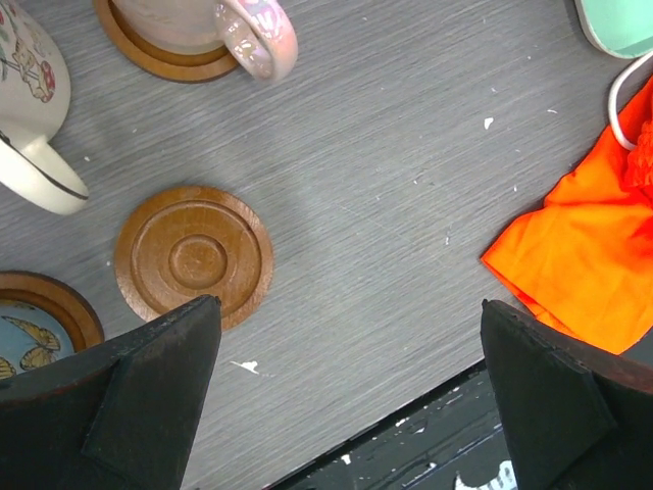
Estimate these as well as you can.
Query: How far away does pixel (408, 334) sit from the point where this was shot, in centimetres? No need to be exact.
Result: 37 centimetres from the camera.
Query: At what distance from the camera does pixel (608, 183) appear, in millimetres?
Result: 381 millimetres.
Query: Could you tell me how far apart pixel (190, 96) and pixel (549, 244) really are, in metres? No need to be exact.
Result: Just about 0.31 metres.
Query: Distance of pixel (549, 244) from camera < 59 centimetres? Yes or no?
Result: yes
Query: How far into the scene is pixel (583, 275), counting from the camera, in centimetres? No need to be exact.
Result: Its depth is about 37 centimetres.
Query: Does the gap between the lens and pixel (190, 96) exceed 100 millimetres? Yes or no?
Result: yes
